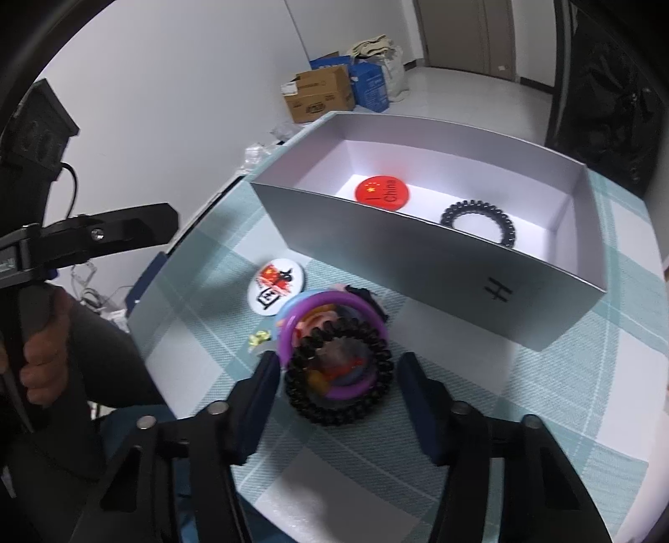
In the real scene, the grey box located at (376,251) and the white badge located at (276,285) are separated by 2.8 inches, point to point.
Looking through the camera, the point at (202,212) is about 36.0 inches away.
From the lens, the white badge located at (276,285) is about 6.4 inches away.
